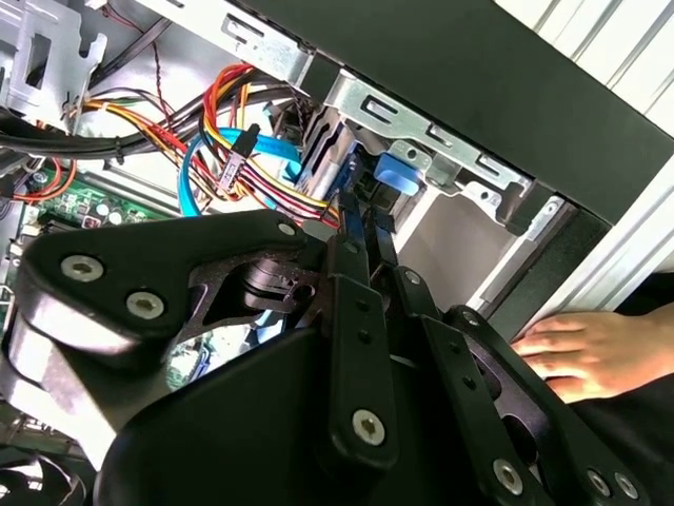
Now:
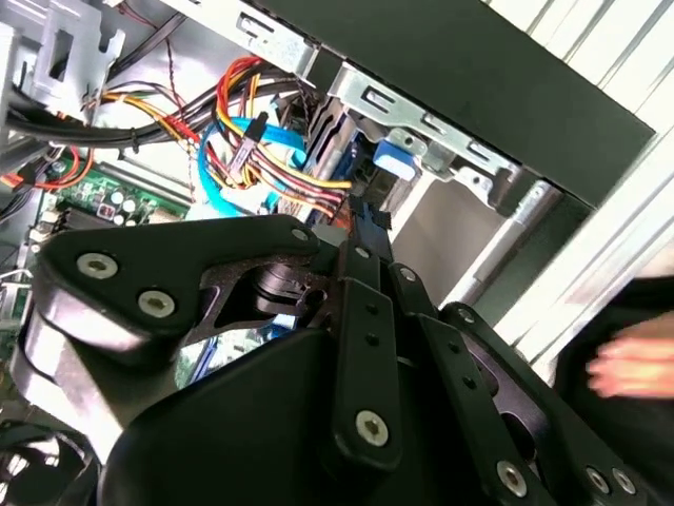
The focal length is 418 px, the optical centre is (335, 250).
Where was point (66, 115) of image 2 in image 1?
[46, 124]
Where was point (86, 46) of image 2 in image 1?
[66, 51]
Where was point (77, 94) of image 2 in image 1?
[56, 102]
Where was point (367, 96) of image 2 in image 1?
[366, 106]
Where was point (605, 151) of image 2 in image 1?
[624, 164]
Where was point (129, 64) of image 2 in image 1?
[113, 70]
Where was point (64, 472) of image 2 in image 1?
[49, 497]
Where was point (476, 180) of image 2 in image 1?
[484, 195]
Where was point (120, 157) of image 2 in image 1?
[105, 167]
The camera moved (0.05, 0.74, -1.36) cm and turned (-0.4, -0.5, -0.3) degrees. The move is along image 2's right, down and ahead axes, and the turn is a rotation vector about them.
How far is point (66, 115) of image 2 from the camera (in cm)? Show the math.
In image 1: (46, 124)
Lens distortion: small
Corrected for the turn = (46, 124) rotated by (0.4, 0.5, 0.3) degrees = (51, 120)
Parallax in x = 51 − 66 = -15 px
Pixels from centre = 51 − 335 = -284 px
Depth = (focal length × move right − pixels from centre × move ahead) ÷ parallax = (418 × 0.05 − (-284) × (-1.36)) ÷ (-15) = (20.9 − 386.24) ÷ (-15) = -365.34 ÷ (-15) = 24.4 cm
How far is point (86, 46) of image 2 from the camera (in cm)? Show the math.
In image 1: (66, 51)
Lens distortion: small
Corrected for the turn = (66, 51) rotated by (0.4, 0.5, 0.3) degrees = (71, 47)
Parallax in x = 71 − 86 = -15 px
Pixels from centre = 71 − 335 = -264 px
Depth = (focal length × move right − pixels from centre × move ahead) ÷ parallax = (418 × 0.05 − (-264) × (-1.36)) ÷ (-15) = (20.9 − 359.04) ÷ (-15) = -338.14 ÷ (-15) = 22.5 cm
